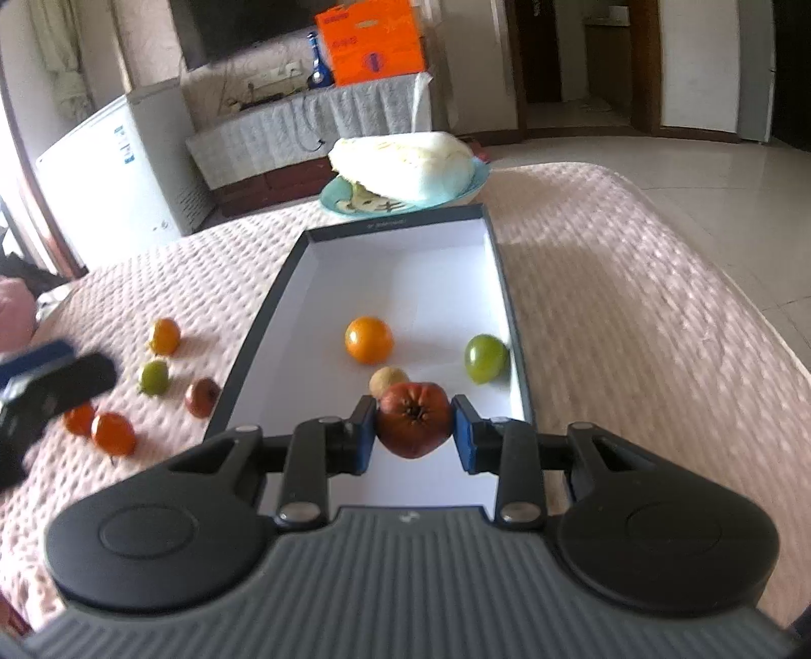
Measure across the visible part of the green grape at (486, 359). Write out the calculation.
Physical size ≈ 2.8 cm
Edge pixels: (486, 334), (486, 381)
Size in pixels = 381 − 334 = 47 px
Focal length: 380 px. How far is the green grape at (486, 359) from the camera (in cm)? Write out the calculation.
Depth = focal length × physical size ÷ size in pixels = 380 × 2.8 ÷ 47 = 22.6 cm
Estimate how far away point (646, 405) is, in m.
0.190
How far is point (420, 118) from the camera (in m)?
1.524
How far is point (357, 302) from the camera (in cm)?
31.0
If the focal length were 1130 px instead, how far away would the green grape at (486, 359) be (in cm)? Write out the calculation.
Depth = focal length × physical size ÷ size in pixels = 1130 × 2.8 ÷ 47 = 67.3 cm
